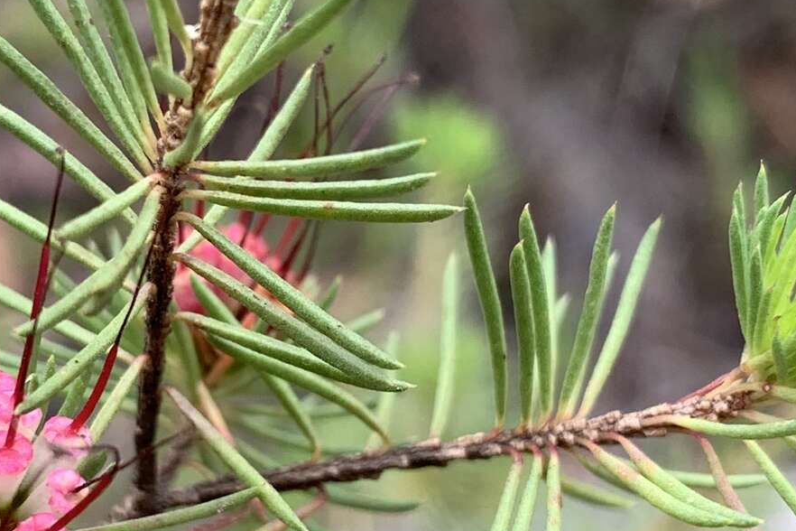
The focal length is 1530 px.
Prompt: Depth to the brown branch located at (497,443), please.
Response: approximately 8.9 centimetres

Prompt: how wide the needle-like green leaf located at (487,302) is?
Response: approximately 0.1 centimetres

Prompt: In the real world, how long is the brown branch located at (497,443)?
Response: approximately 3.5 centimetres

